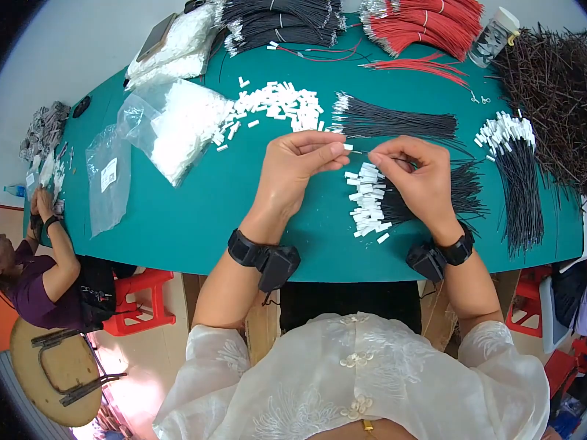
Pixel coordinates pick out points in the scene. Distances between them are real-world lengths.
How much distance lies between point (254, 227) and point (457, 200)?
0.316 meters

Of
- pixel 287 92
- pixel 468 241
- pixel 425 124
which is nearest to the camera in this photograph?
pixel 468 241

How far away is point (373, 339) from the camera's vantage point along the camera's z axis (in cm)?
26.2

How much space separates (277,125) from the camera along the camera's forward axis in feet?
1.154

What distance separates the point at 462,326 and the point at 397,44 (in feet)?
1.760

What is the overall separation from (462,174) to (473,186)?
0.099ft

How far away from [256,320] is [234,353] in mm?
547

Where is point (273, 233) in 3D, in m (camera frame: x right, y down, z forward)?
(-0.024, 0.016, 0.273)

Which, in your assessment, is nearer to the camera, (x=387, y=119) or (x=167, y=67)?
(x=387, y=119)

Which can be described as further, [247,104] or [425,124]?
[247,104]

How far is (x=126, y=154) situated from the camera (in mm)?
397

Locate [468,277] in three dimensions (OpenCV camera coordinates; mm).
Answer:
(232, 77, 229)

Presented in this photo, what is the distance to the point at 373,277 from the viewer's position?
0.321 meters

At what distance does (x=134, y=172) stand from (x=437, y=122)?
1.968 feet

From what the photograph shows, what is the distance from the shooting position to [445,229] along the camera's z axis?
216 millimetres

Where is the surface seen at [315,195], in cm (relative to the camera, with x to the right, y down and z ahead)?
(3.2, -3.7, 33.3)

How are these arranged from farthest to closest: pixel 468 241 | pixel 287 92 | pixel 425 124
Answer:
pixel 287 92 > pixel 425 124 > pixel 468 241

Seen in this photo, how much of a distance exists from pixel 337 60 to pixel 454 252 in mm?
389

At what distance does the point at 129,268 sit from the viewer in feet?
2.967

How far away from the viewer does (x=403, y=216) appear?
0.308 m

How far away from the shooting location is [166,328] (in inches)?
41.32

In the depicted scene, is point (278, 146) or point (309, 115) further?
point (309, 115)

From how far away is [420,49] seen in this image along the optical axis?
32.1 cm
